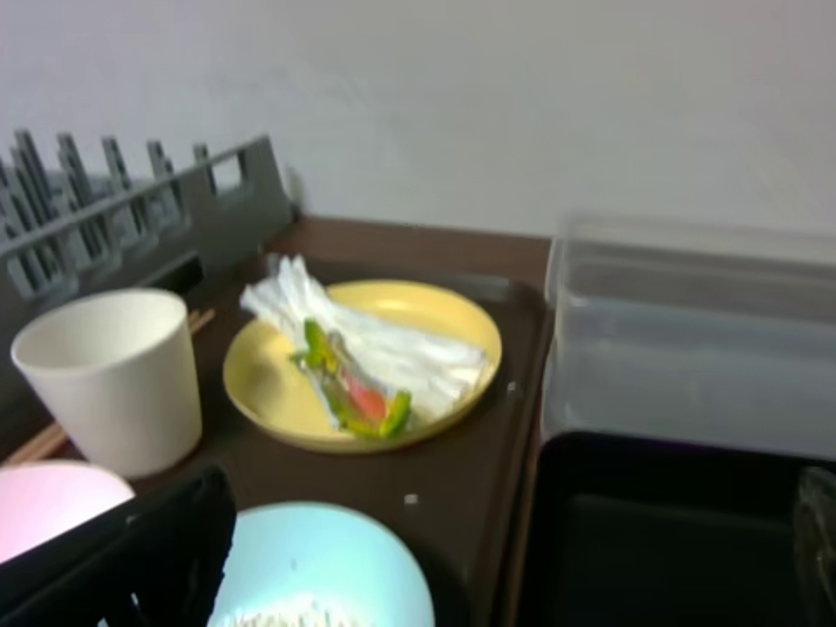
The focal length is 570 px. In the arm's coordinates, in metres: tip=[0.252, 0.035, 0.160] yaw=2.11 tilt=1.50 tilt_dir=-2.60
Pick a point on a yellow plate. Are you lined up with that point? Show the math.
Yellow plate: pixel (270, 391)
Where the gripper would land if lowered straight down: below the image
Error right in the image ≈ -0.158 m
Error up in the image ≈ 0.235 m
Image right, in the arm's axes = (cos(yaw), sin(yaw)) = (cos(2.11), sin(2.11)) = (-0.513, 0.858)
Image up, in the arm's axes = (-sin(yaw), cos(yaw)) = (-0.858, -0.513)
Move = error right · image right + error up · image up = -0.158 · (-0.513, 0.858) + 0.235 · (-0.858, -0.513) = (-0.121, -0.256) m
Goal = tip + move = (0.252, 0.035) + (-0.121, -0.256) = (0.131, -0.221) m
Distance to move = √((-0.121)² + (-0.256)²) = 0.283 m
Lined up (within 0.02 m)? 0.283 ≥ 0.02, so no
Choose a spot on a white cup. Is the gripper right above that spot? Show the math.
White cup: pixel (74, 350)
Where the gripper would land if lowered straight down: below the image
Error right in the image ≈ -0.234 m
Error up in the image ≈ 0.185 m
Image right, in the arm's axes = (cos(yaw), sin(yaw)) = (cos(2.11), sin(2.11)) = (-0.513, 0.858)
Image up, in the arm's axes = (-sin(yaw), cos(yaw)) = (-0.858, -0.513)
Move = error right · image right + error up · image up = -0.234 · (-0.513, 0.858) + 0.185 · (-0.858, -0.513) = (-0.039, -0.296) m
Goal = tip + move = (0.252, 0.035) + (-0.039, -0.296) = (0.213, -0.261) m
Distance to move = √((-0.039)² + (-0.296)²) = 0.299 m
Lined up (within 0.02 m)? 0.299 ≥ 0.02, so no
